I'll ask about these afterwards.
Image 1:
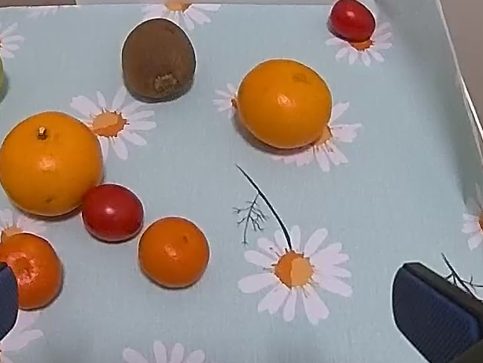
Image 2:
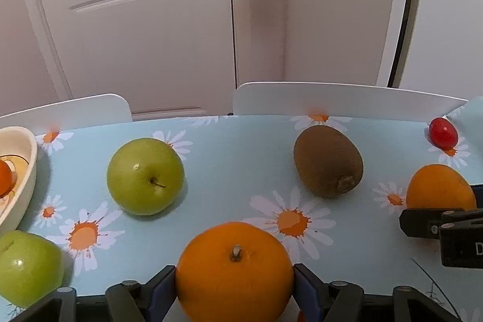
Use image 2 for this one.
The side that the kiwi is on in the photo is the right.
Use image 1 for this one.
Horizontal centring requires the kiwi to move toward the right.
